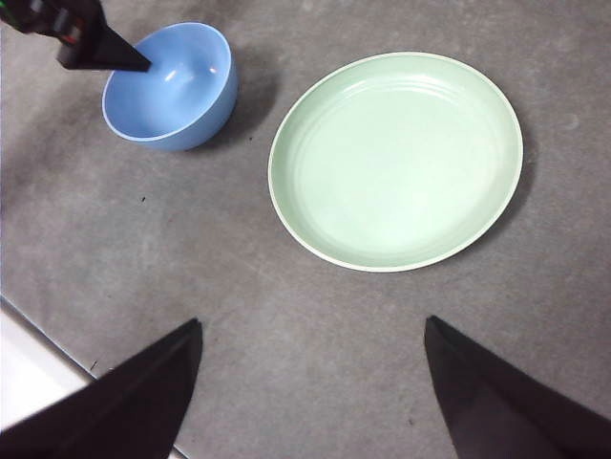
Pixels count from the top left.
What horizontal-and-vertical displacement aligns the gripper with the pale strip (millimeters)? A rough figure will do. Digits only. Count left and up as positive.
[+249, -182]
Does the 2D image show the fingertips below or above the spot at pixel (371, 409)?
above
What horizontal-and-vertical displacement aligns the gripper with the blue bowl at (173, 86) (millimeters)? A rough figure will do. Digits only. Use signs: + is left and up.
[+147, +46]
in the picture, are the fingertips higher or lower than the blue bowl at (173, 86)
lower
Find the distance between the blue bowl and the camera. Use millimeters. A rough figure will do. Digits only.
455
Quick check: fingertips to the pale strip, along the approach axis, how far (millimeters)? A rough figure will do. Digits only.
209
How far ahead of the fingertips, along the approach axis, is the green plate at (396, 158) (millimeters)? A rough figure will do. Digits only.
258
